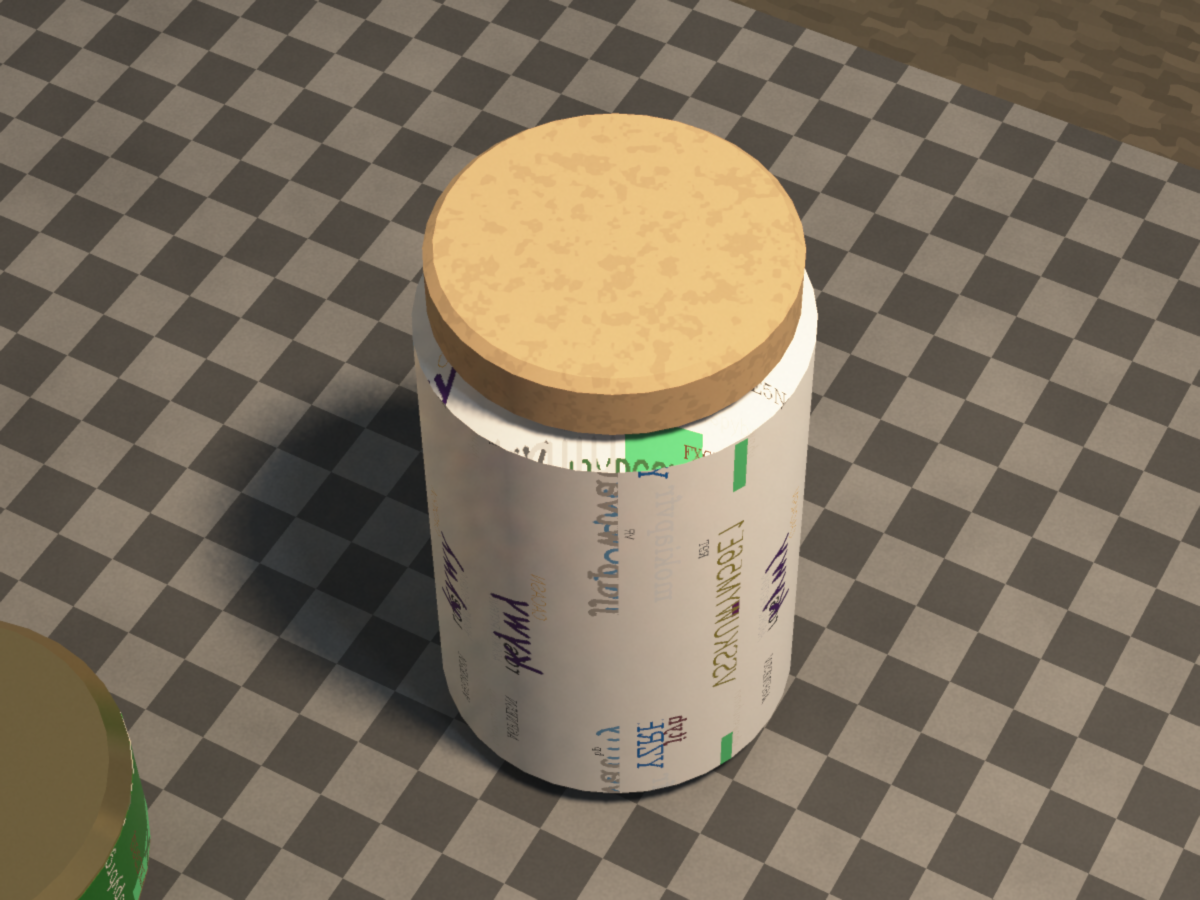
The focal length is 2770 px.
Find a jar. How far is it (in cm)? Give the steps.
Pixel: (615, 446)
Endpoints: (422, 438), (805, 467)
Apparent span = sqrt((805 - 422)^2 + (467 - 438)^2) = 384 px
Physical span: about 7.3 cm
Distance from the camera = focal length * physical span / apparent span = 2770 * 7.3 / 384 = 52.7 cm
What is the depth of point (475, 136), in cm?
70.7
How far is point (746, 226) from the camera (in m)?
0.50
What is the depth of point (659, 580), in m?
0.52
